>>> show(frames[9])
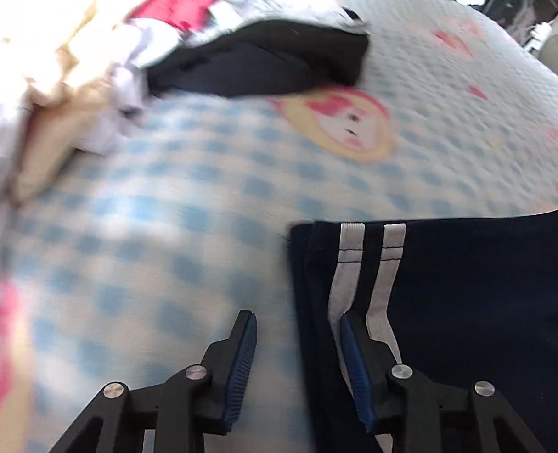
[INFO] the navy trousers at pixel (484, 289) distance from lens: 13.4 centimeters
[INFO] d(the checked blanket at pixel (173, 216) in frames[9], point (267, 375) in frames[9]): 9.7 centimeters
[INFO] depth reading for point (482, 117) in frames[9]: 29.0 centimeters
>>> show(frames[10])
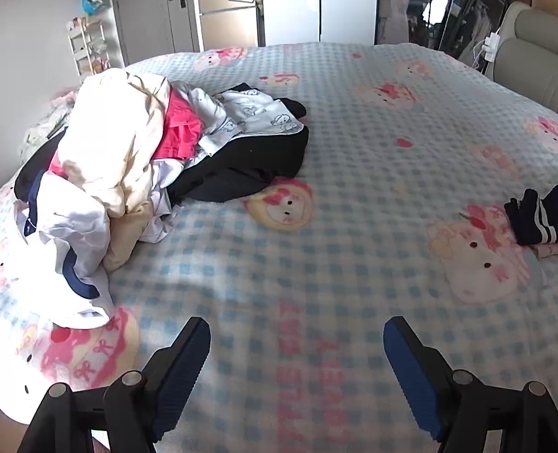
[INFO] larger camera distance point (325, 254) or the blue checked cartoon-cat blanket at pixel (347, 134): the blue checked cartoon-cat blanket at pixel (347, 134)
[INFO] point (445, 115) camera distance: 66.3 centimeters
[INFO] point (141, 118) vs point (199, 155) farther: point (199, 155)
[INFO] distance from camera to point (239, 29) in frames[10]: 174.0 centimeters
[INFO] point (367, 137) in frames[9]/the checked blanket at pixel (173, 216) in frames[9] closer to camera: the checked blanket at pixel (173, 216) in frames[9]
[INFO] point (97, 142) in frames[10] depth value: 33.5 centimeters
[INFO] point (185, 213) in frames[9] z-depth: 15.3 centimeters
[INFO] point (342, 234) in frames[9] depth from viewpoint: 12.8 centimeters
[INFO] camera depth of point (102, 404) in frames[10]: 5.9 centimeters
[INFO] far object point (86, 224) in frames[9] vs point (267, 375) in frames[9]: point (86, 224) in frames[9]
